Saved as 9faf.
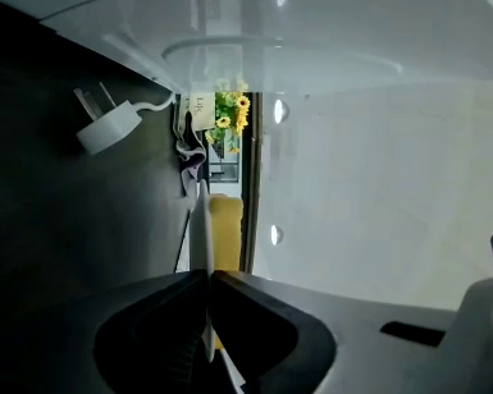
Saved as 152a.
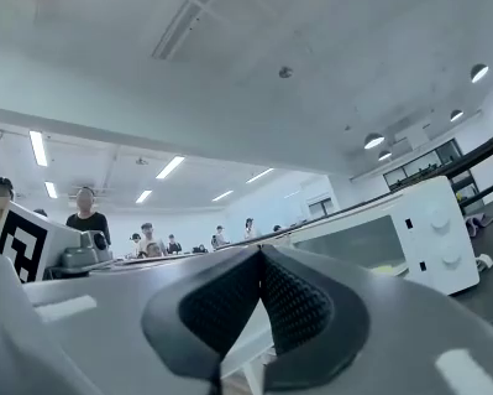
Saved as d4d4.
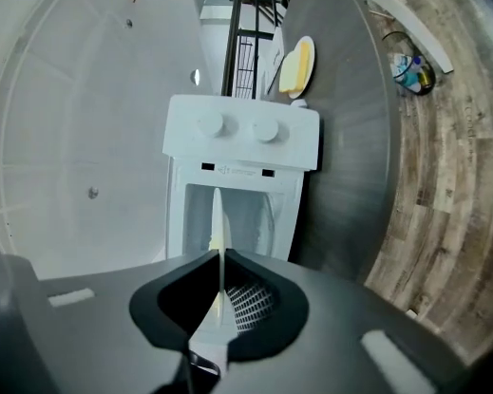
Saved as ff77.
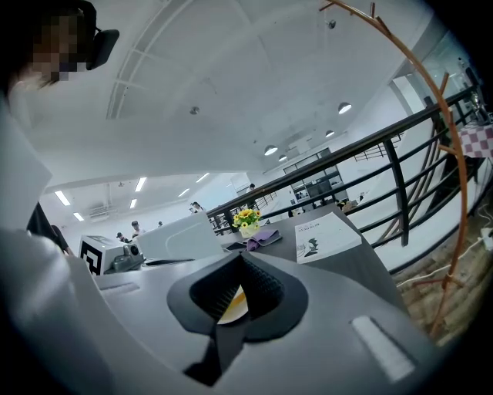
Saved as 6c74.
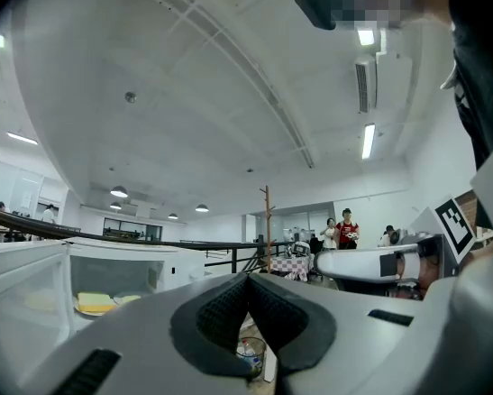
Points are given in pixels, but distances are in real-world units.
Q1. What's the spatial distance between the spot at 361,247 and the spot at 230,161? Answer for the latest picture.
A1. 471.3 cm

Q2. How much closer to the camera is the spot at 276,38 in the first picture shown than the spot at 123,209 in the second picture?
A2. 547.7 cm

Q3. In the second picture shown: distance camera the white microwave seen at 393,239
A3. 53.2 cm

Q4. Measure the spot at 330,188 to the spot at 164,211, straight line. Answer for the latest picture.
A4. 692.4 cm

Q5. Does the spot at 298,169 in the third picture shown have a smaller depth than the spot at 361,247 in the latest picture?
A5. yes

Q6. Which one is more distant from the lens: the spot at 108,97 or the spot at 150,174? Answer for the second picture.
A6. the spot at 150,174

